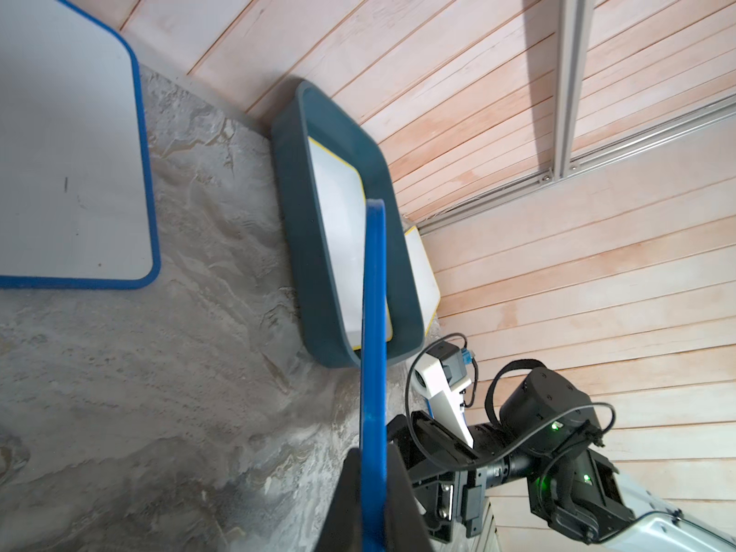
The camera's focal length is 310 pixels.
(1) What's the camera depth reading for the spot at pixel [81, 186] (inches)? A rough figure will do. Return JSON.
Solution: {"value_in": 9}
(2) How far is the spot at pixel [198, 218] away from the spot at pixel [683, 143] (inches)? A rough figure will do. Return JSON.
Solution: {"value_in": 37}
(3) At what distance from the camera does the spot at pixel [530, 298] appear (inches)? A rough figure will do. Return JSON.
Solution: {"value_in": 31}
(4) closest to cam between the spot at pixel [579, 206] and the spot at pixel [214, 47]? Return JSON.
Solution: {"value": "spot at pixel [214, 47]"}
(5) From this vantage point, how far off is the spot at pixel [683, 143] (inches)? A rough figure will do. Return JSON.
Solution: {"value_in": 26}
